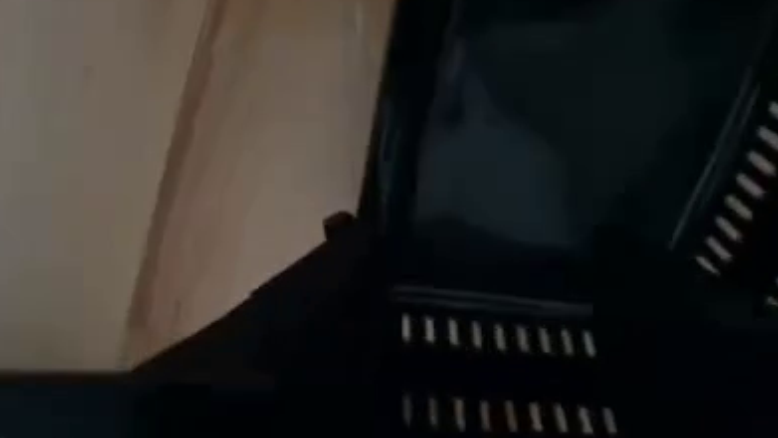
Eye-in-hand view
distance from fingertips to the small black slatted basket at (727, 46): 3.4 inches
